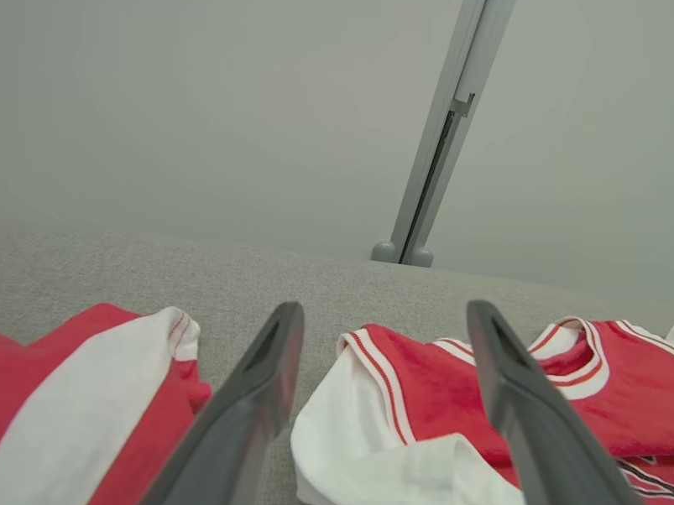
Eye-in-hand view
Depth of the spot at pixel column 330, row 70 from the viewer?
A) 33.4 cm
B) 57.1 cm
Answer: B)
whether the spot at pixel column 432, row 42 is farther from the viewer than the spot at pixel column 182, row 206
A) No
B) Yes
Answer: A)
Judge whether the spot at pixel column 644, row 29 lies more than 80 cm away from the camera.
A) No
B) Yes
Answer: A)
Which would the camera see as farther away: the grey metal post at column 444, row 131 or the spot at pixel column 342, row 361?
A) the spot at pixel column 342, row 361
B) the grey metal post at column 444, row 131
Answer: B)
